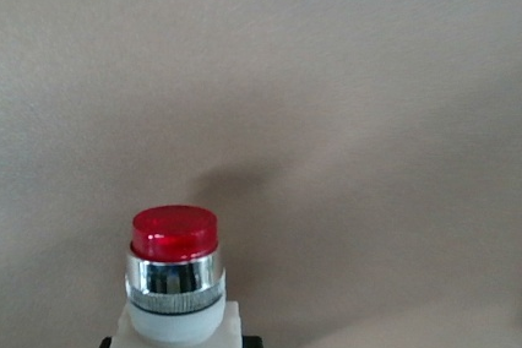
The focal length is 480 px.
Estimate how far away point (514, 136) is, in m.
0.147
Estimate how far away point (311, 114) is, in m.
0.146
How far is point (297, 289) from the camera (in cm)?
16.4
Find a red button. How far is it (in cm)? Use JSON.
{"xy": [168, 233], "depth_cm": 12.8}
